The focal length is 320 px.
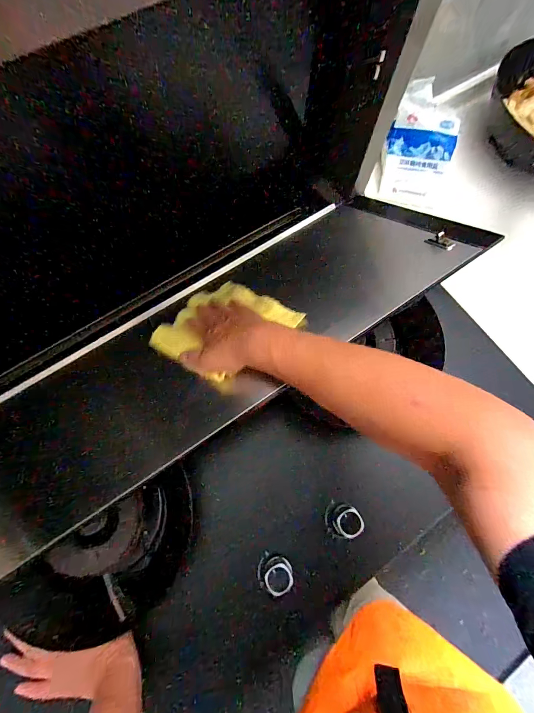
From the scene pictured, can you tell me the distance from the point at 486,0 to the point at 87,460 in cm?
99.7

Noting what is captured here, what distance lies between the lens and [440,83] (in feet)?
2.039

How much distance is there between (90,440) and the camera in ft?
1.675

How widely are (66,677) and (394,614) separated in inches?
19.81

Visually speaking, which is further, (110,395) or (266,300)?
(110,395)

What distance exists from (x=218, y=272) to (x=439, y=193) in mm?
470

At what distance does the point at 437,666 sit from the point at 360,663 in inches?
4.95

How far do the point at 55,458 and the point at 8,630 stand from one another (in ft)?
0.681

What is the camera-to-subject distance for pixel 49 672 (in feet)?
1.252

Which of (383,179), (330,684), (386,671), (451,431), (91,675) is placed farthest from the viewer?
(383,179)

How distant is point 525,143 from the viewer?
632mm

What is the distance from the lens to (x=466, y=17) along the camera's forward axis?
0.544 meters

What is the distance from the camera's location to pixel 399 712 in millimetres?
353

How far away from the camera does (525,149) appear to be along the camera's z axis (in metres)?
0.637

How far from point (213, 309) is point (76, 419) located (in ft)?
0.927

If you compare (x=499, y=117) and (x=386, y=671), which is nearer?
(x=386, y=671)

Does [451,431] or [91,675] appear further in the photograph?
[91,675]

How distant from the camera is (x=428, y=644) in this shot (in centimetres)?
50.7

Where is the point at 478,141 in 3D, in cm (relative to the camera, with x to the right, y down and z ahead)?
(45.1, -45.7, 67.9)

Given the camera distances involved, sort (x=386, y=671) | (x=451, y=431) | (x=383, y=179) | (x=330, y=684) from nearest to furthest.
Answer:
(x=451, y=431)
(x=386, y=671)
(x=330, y=684)
(x=383, y=179)

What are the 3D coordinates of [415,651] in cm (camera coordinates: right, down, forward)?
(23.4, 46.3, 50.1)

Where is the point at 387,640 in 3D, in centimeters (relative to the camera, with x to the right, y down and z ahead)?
(20.2, 47.7, 53.7)

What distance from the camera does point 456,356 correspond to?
596 millimetres
